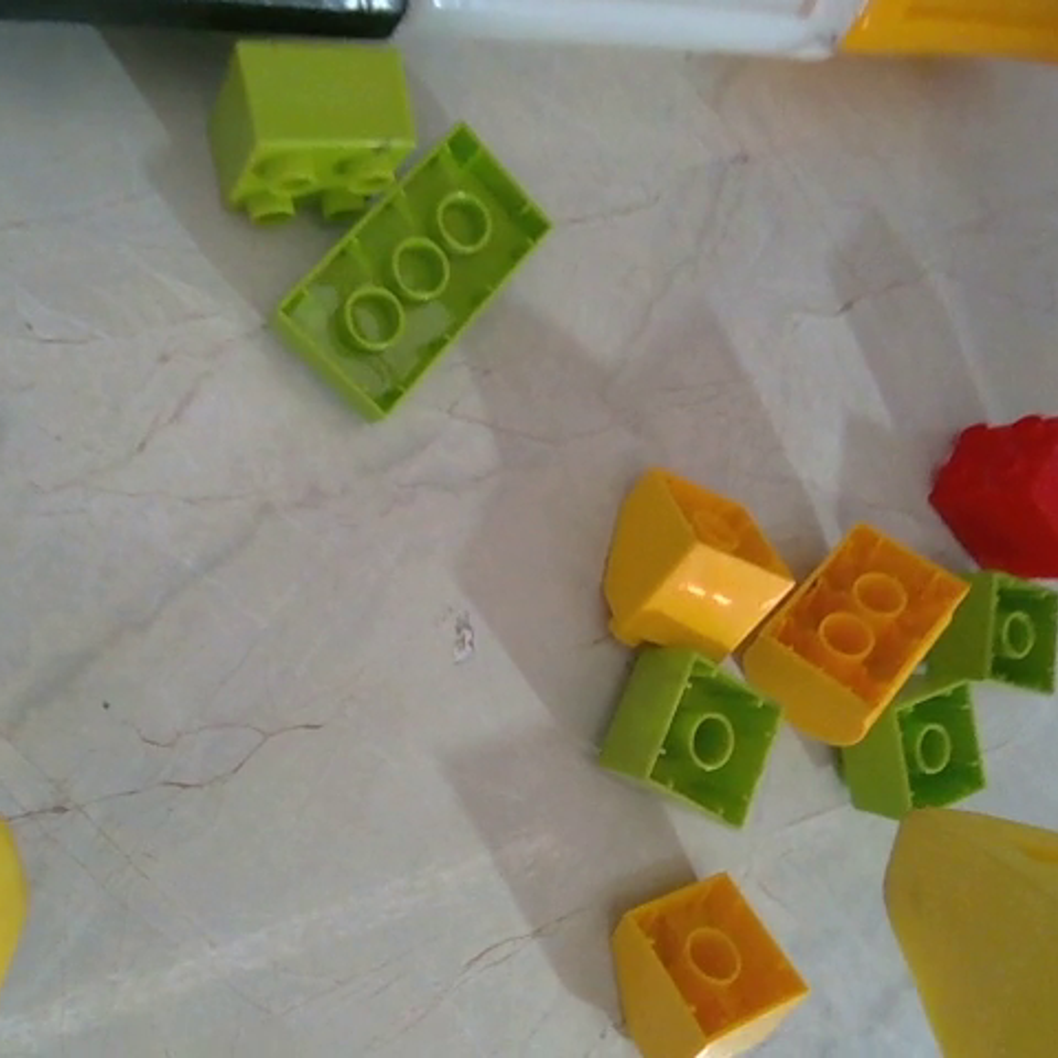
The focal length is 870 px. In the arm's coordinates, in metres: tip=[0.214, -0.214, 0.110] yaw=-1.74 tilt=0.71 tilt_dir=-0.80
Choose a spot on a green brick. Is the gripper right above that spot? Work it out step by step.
Green brick: at (309, 122)
Spot straight below the gripper: (244, 748)
Gap right in the image ≈ 0.002 m
Gap up in the image ≈ 0.116 m
Image right, in the arm's axes = (cos(yaw), sin(yaw)) = (cos(-1.74), sin(-1.74)) = (-0.168, -0.986)
Image up, in the arm's axes = (-sin(yaw), cos(yaw)) = (0.986, -0.168)
Move = gap right × image right + gap up × image up = 0.002 × (-0.168, -0.986) + 0.116 × (0.986, -0.168) = (0.114, -0.021) m
New position = tip + move = (0.214, -0.214) + (0.114, -0.021) = (0.328, -0.235) m
Distance to move = √(0.114² + (-0.021)²) = 0.116 m
Lined up (within 0.02 m)? 0.116 ≥ 0.02, so no
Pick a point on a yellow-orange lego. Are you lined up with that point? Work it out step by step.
Yellow-orange lego: at (834, 655)
Spot straight below the gripper: (244, 748)
Gap right in the image ≈ 0.137 m
Gap up in the image ≈ 0.015 m
Image right, in the arm's axes = (cos(yaw), sin(yaw)) = (cos(-1.74), sin(-1.74)) = (-0.168, -0.986)
Image up, in the arm's axes = (-sin(yaw), cos(yaw)) = (0.986, -0.168)
Move = gap right × image right + gap up × image up = 0.137 × (-0.168, -0.986) + 0.015 × (0.986, -0.168) = (-0.008, -0.138) m
New position = tip + move = (0.214, -0.214) + (-0.008, -0.138) = (0.206, -0.352) m
Distance to move = √((-0.008)² + (-0.138)²) = 0.138 m
Lined up (within 0.02 m)? 0.138 ≥ 0.02, so no
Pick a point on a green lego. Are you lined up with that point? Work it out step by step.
Green lego: at (426, 258)
Spot straight below the gripper: (244, 748)
Gap right in the image ≈ 0.034 m
Gap up in the image ≈ 0.103 m
Image right, in the arm's axes = (cos(yaw), sin(yaw)) = (cos(-1.74), sin(-1.74)) = (-0.168, -0.986)
Image up, in the arm's axes = (-sin(yaw), cos(yaw)) = (0.986, -0.168)
Move = gap right × image right + gap up × image up = 0.034 × (-0.168, -0.986) + 0.103 × (0.986, -0.168) = (0.096, -0.051) m
New position = tip + move = (0.214, -0.214) + (0.096, -0.051) = (0.310, -0.265) m
Distance to move = √(0.096² + (-0.051)²) = 0.109 m
Lined up (within 0.02 m)? 0.109 ≥ 0.02, so no
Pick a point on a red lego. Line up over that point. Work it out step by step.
Red lego: at (1023, 494)
Spot straight below the gripper: (244, 748)
Gap right in the image ≈ 0.210 m
Gap up in the image ≈ 0.059 m
Image right, in the arm's axes = (cos(yaw), sin(yaw)) = (cos(-1.74), sin(-1.74)) = (-0.168, -0.986)
Image up, in the arm's axes = (-sin(yaw), cos(yaw)) = (0.986, -0.168)
Move = gap right × image right + gap up × image up = 0.210 × (-0.168, -0.986) + 0.059 × (0.986, -0.168) = (0.023, -0.217) m
New position = tip + move = (0.214, -0.214) + (0.023, -0.217) = (0.237, -0.431) m
Distance to move = √(0.023² + (-0.217)²) = 0.218 m
Lined up already (within 0.02 m)? 0.218 ≥ 0.02, so no
